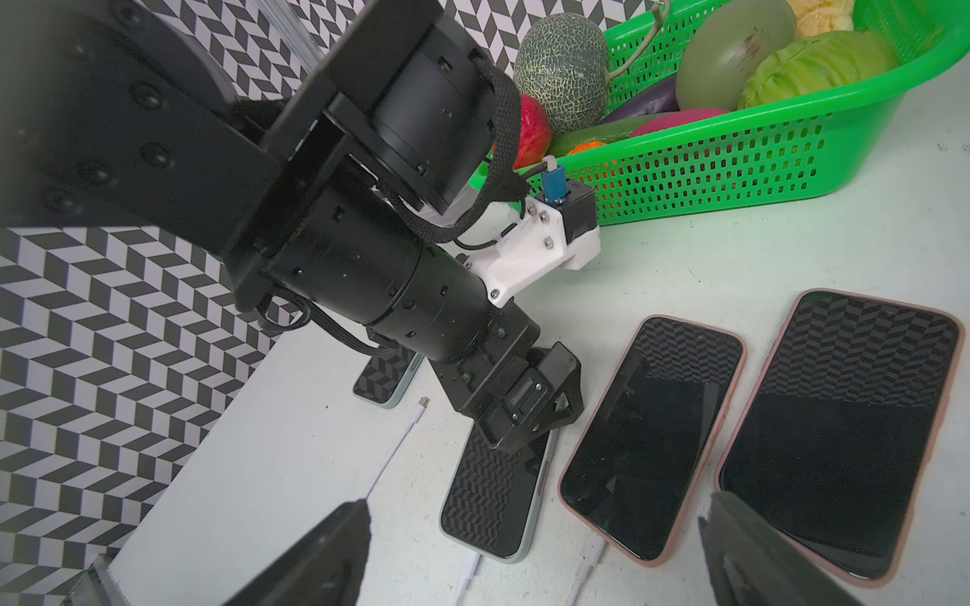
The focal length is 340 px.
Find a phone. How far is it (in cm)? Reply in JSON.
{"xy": [638, 459], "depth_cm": 20.4}
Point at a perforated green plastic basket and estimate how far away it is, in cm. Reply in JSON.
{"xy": [779, 152], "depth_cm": 24.1}
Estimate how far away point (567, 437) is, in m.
0.242
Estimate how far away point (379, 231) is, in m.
0.154
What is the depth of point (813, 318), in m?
0.208
